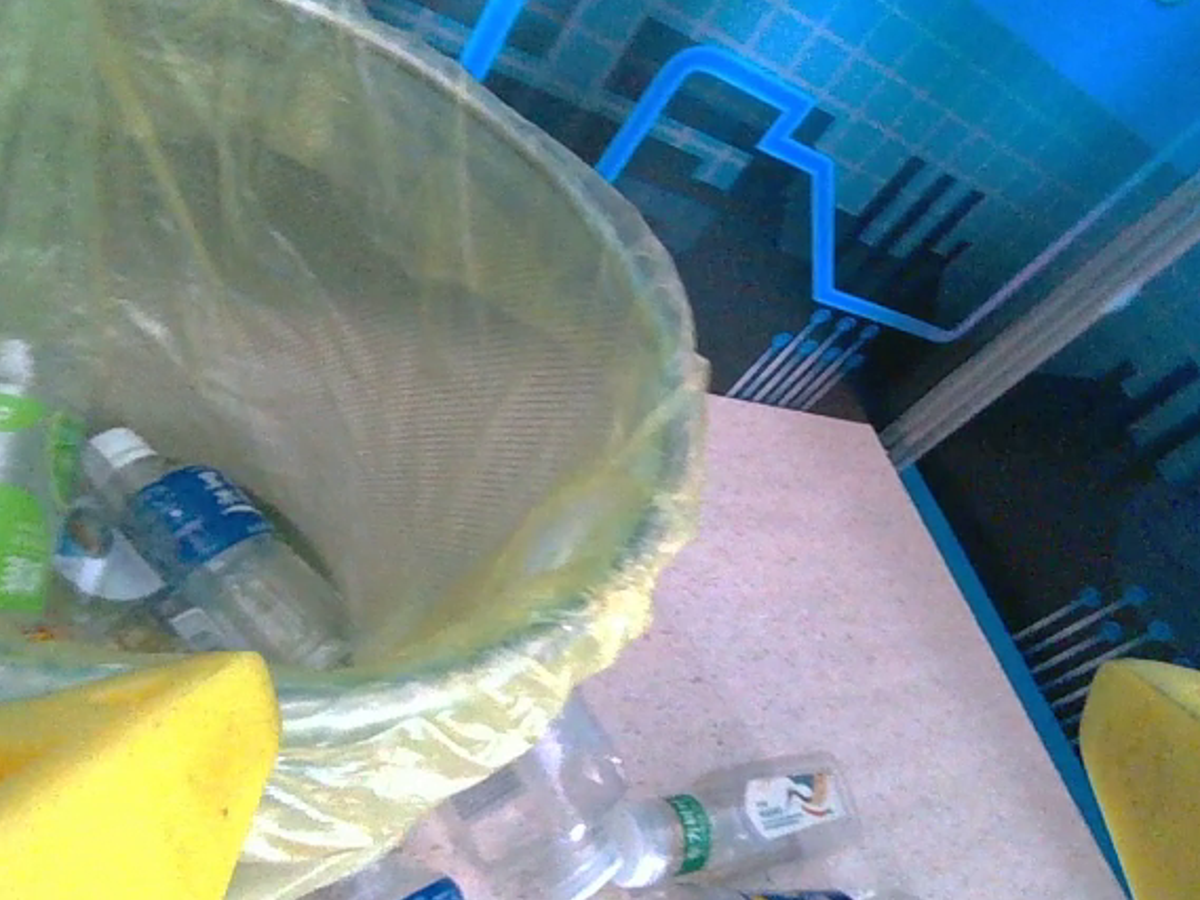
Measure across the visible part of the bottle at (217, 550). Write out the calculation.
Actual size ≈ 5.2 cm
Edge pixels: (174, 592), (259, 512)
Size in the image = √((259 - 174)² + (592 - 512)²) = 117 px
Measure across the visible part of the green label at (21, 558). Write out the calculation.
Actual size ≈ 4.3 cm
Edge pixels: (21, 490), (21, 614)
Size in the image = 614 - 490 = 124 px
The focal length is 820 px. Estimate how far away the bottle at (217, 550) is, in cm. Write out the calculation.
Distance from the camera = focal length · actual size / size in the image = 820 · 5.2 / 117 = 36.4 cm
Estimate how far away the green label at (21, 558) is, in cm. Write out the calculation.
Distance from the camera = focal length · actual size / size in the image = 820 · 4.3 / 124 = 28.4 cm
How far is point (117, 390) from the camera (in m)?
0.385
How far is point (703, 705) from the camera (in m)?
0.563
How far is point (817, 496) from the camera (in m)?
0.808
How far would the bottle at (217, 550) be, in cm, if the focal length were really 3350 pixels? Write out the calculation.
Distance from the camera = focal length · actual size / size in the image = 3350 · 5.2 / 117 = 148.9 cm
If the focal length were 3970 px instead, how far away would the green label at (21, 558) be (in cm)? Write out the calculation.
Distance from the camera = focal length · actual size / size in the image = 3970 · 4.3 / 124 = 137.7 cm
